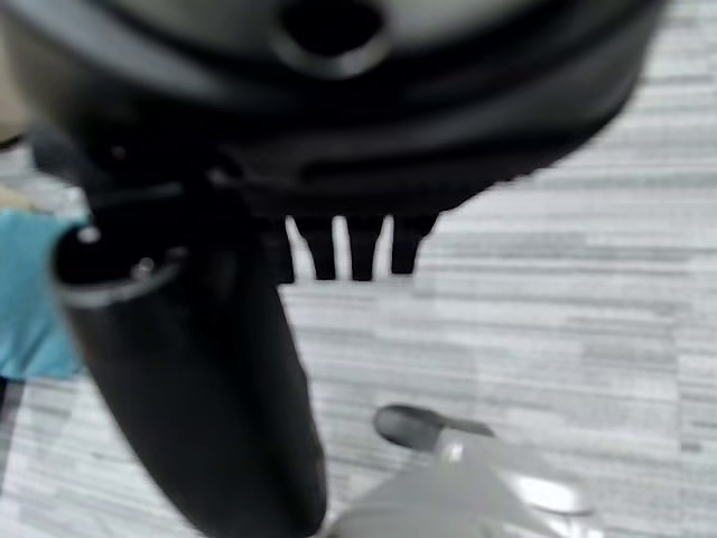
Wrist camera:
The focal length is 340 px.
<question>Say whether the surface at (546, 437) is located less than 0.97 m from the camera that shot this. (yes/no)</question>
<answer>Yes</answer>
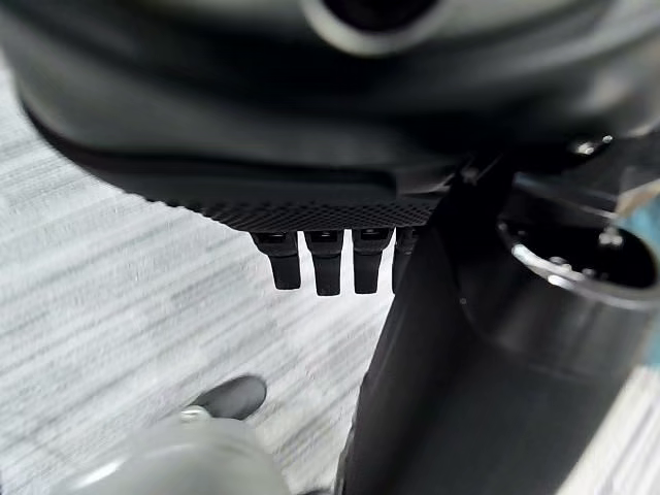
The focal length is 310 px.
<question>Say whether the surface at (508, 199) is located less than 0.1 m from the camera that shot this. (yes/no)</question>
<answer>Yes</answer>
